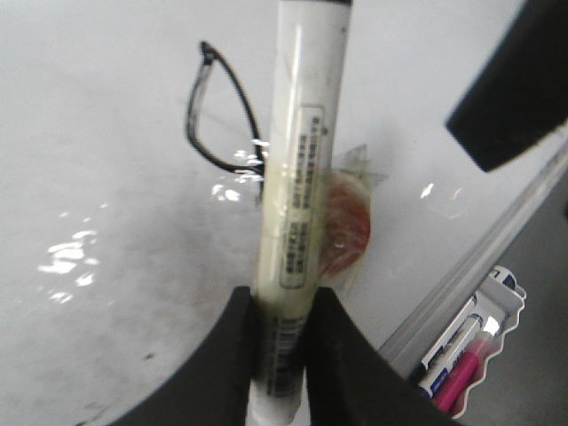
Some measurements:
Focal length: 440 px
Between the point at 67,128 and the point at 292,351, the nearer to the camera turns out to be the point at 292,351.
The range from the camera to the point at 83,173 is 5 in.
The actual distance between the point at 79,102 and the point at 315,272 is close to 4 in.
